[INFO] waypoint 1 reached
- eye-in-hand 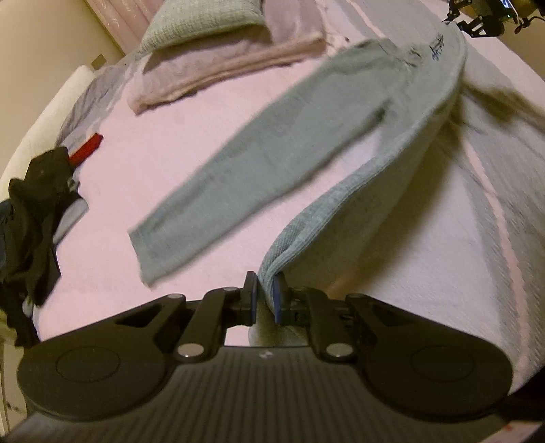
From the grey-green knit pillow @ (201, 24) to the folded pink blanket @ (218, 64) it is 6.0 inches.
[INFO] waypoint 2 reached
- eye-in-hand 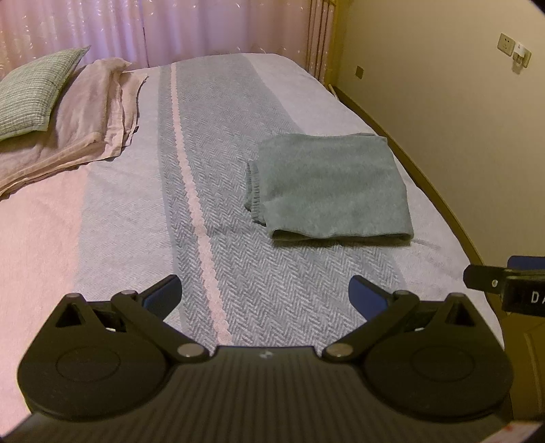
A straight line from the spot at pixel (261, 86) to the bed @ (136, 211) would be 24.1 inches long.
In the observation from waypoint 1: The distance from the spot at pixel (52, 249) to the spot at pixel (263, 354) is 33.7 inches.
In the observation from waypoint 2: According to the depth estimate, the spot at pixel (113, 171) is 21.7 inches from the camera.
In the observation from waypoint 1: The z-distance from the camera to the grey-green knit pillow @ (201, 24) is 21.9 inches.
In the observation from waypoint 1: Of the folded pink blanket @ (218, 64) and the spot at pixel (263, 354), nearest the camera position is the spot at pixel (263, 354).
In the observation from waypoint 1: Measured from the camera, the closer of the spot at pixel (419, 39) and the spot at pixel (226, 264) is the spot at pixel (226, 264).
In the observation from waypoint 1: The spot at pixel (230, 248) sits 16.4 inches from the camera.
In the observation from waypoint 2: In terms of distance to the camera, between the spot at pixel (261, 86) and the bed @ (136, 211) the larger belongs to the spot at pixel (261, 86).
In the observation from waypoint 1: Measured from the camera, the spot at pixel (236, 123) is 21.8 inches away.
